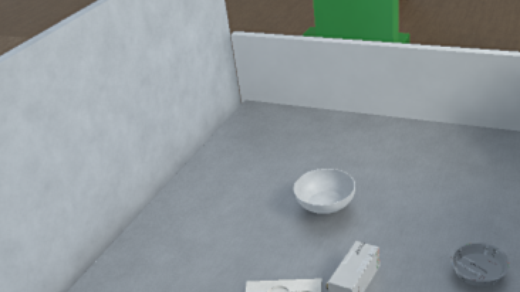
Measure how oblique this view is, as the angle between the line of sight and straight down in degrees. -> 58°
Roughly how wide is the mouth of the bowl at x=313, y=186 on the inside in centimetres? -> 11.8 centimetres
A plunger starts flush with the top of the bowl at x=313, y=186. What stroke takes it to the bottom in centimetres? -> 3.8 centimetres
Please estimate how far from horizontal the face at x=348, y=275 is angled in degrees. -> 1°
